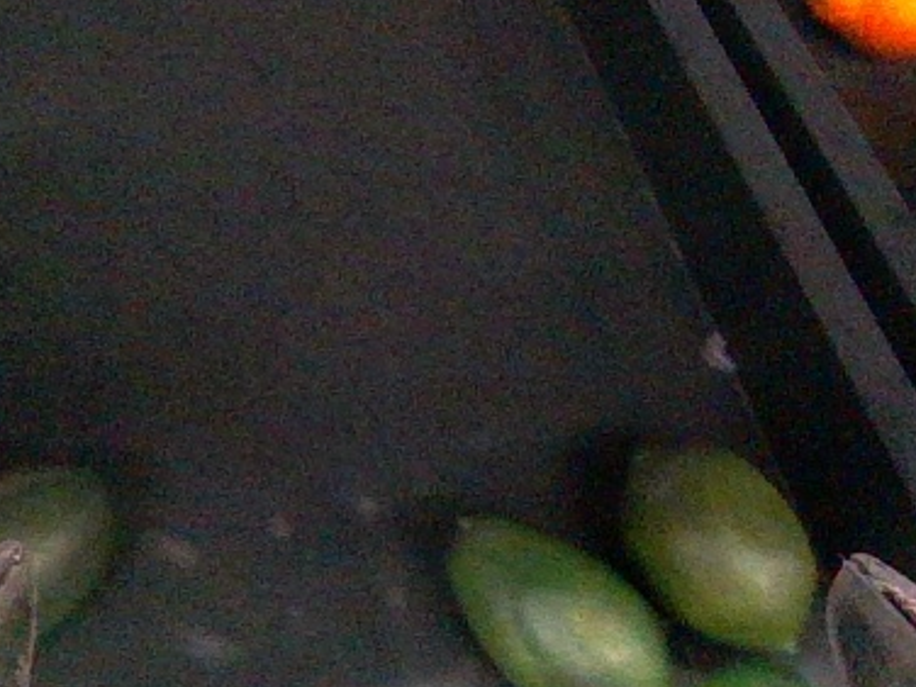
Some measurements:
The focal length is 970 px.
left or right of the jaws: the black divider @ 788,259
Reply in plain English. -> The side of the gripper that the black divider @ 788,259 is on is the right.
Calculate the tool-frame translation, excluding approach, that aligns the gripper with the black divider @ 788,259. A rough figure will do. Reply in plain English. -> The in-plane displacement from the gripper axis to the black divider @ 788,259 amounts to 177mm right and 97mm down.
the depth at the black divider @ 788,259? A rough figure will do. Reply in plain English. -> Seen from the camera, the black divider @ 788,259 lies at a depth of 411mm.
